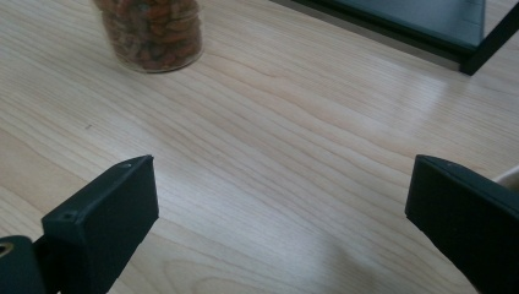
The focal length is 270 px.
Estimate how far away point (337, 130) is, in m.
0.16
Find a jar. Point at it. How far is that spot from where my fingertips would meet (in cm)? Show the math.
Where the fingertips would meet: at (280, 162), depth: about 11.2 cm
Jar: at (152, 27), depth: about 14.7 cm
Forward = object depth - fingertip depth = 14.7 - 11.2 = 3.5 cm
Right of the fingertips: about -6.8 cm
Down from the fingertips: about -7.2 cm
Straight-line distance = sqrt(forward^2 + right^2 + down^2) = sqrt(3.5^2 + (-6.8)^2 + (-7.2)^2) = 10.5 cm
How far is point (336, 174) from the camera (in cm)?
14.3
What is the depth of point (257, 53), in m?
0.19
